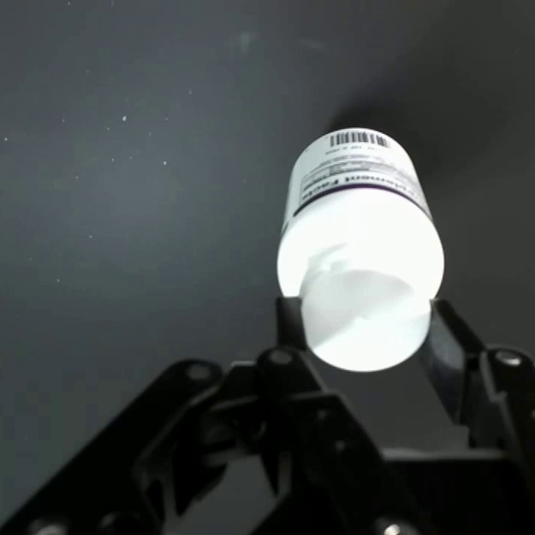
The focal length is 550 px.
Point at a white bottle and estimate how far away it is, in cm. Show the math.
Pixel: (362, 216)
Edges: (281, 237), (443, 264)
Size in pixels = √((443 - 281)² + (264 - 237)²) = 164 px
Real size ≈ 5.2 cm
Depth = focal length · real size / size in pixels = 550 · 5.2 / 164 = 17.4 cm
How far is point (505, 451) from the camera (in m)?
0.097
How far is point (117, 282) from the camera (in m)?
0.335
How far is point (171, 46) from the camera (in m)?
0.263
